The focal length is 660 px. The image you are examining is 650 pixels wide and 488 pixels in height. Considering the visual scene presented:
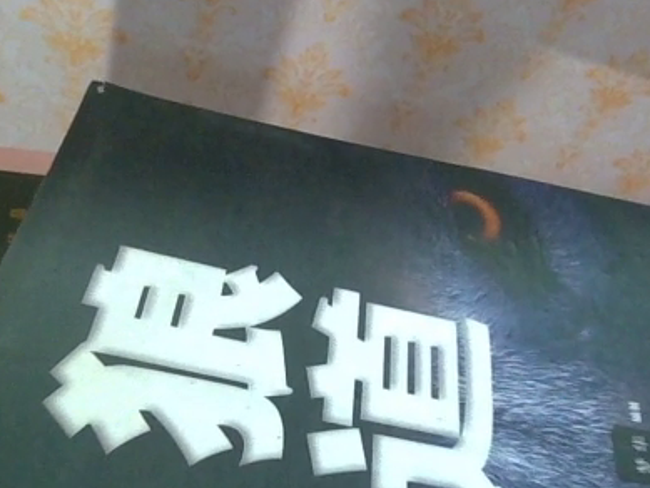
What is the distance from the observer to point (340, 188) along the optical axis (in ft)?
0.558

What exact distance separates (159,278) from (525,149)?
412 mm

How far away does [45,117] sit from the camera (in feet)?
1.461

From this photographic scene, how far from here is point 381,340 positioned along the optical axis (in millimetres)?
147

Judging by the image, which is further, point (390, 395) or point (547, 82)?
point (547, 82)

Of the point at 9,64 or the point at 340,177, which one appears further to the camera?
the point at 9,64

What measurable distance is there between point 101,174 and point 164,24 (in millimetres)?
281

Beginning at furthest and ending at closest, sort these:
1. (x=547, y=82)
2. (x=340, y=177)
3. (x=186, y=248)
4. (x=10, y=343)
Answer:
(x=547, y=82), (x=340, y=177), (x=186, y=248), (x=10, y=343)

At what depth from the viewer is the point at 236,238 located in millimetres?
152

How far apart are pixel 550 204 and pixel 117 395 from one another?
127 mm

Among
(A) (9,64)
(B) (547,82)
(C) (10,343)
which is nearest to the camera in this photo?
(C) (10,343)

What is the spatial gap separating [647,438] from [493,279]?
52mm

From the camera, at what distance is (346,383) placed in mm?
138

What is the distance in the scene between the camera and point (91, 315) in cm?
13.2

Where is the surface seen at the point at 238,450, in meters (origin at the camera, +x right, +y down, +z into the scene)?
(-0.017, 0.039, 0.123)

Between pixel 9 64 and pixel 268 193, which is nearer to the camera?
pixel 268 193

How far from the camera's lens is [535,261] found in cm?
17.1

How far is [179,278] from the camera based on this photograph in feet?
0.467

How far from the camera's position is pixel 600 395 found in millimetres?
152

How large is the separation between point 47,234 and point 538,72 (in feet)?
1.280

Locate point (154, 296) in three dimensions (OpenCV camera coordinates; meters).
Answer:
(-0.036, 0.011, 0.138)

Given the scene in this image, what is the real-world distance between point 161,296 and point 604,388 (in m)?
0.105

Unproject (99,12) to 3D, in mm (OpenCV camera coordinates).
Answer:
(-132, -135, 398)
